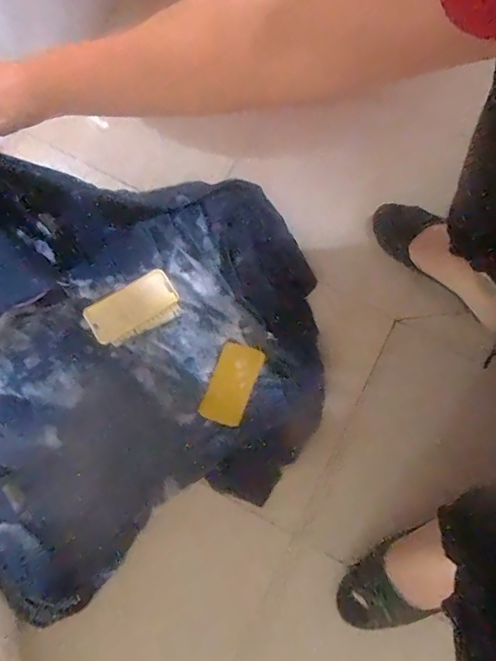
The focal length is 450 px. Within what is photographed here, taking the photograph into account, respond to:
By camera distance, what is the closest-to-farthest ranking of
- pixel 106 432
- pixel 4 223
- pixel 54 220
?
pixel 4 223 < pixel 54 220 < pixel 106 432

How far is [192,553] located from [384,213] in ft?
1.676

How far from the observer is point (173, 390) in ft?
1.816

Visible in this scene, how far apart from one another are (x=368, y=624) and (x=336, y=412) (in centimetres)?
22.7

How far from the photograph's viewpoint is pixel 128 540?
50.7 cm

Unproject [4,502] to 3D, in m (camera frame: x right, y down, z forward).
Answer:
(-0.272, 0.193, 0.501)

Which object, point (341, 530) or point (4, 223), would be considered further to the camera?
point (341, 530)

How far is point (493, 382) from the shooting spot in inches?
21.09

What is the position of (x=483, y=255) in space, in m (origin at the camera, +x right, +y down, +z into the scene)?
(0.248, -0.079, 0.474)

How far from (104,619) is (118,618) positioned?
0.016m

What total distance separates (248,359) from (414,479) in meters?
0.238

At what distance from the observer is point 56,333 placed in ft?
1.865

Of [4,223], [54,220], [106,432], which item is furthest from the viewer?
[106,432]

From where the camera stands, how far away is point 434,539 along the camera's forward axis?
0.484 m

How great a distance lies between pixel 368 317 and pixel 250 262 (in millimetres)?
171

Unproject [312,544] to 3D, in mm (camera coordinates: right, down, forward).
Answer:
(74, 246, 516)

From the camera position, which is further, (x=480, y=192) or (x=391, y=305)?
(x=391, y=305)

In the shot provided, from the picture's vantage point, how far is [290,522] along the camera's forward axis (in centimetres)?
52.3

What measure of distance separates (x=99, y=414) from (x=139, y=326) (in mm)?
117

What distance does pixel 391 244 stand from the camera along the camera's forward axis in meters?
0.596

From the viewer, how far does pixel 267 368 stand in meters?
0.550

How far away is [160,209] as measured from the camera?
584 millimetres

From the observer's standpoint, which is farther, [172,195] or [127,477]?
[172,195]
